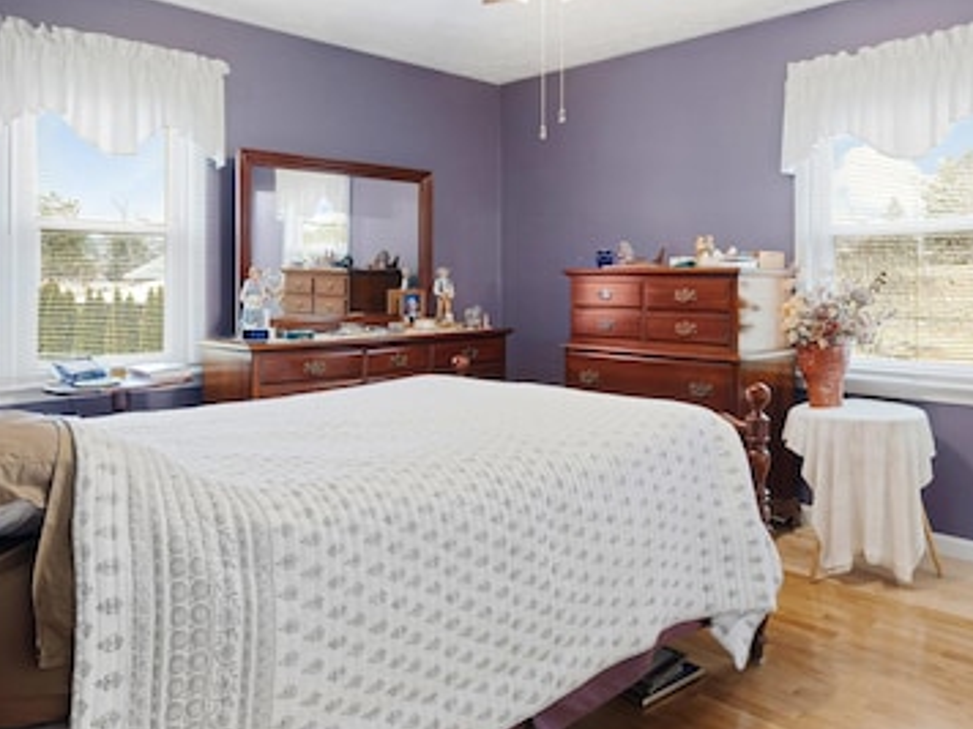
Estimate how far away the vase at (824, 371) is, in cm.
336.1
